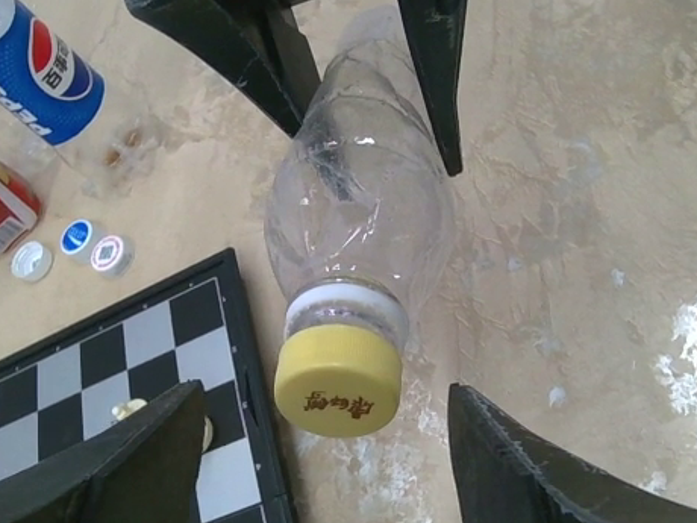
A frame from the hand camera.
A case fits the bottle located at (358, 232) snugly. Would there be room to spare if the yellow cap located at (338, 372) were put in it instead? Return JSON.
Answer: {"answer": "yes"}
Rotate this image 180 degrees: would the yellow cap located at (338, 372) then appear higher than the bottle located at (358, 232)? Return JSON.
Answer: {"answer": "yes"}
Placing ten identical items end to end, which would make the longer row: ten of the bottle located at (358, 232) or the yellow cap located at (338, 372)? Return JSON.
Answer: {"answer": "the bottle"}
